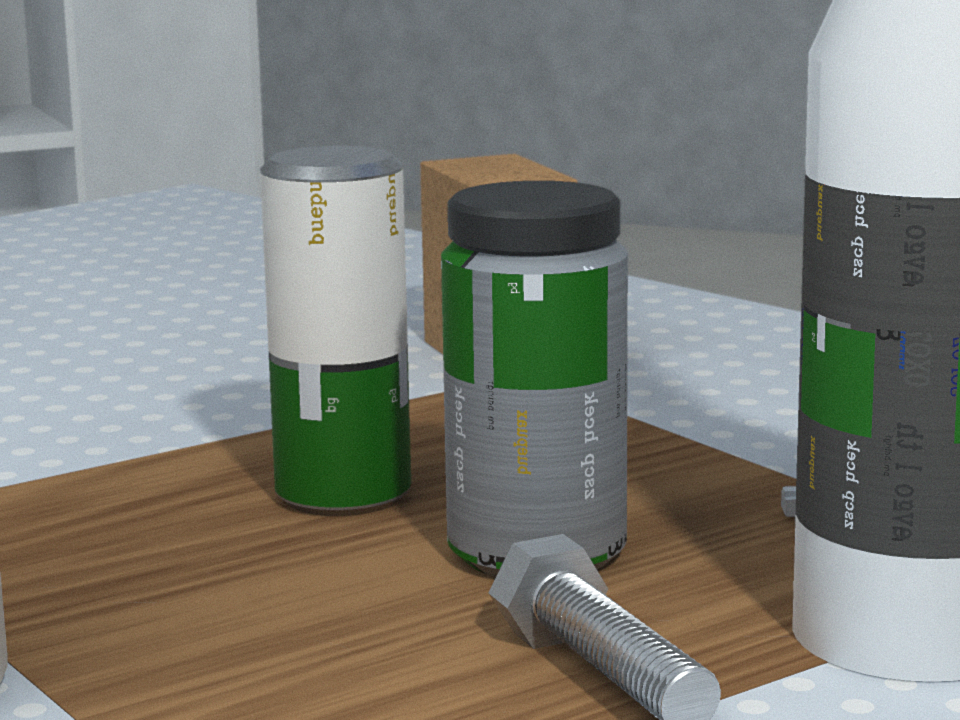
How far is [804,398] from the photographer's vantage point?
624mm

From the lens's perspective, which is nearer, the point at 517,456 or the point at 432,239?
the point at 517,456

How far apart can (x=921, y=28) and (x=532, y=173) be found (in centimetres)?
38.8

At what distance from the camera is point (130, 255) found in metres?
1.206

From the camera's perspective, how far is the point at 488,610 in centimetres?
67.4

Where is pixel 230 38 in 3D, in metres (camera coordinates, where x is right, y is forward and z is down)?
(-0.262, 2.116, -0.337)

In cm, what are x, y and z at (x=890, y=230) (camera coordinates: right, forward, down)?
(11.8, 58.2, -3.7)

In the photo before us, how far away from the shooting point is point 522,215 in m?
0.661

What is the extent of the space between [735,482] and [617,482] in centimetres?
10.9

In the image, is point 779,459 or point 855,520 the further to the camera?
point 779,459

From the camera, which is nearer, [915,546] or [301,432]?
[915,546]

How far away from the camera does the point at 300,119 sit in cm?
472.1

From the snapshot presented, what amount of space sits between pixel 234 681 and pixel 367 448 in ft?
0.496

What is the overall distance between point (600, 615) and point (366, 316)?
18.1 cm

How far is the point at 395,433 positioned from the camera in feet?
2.502

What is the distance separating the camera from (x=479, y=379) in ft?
2.226

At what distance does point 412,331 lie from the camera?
1026 millimetres
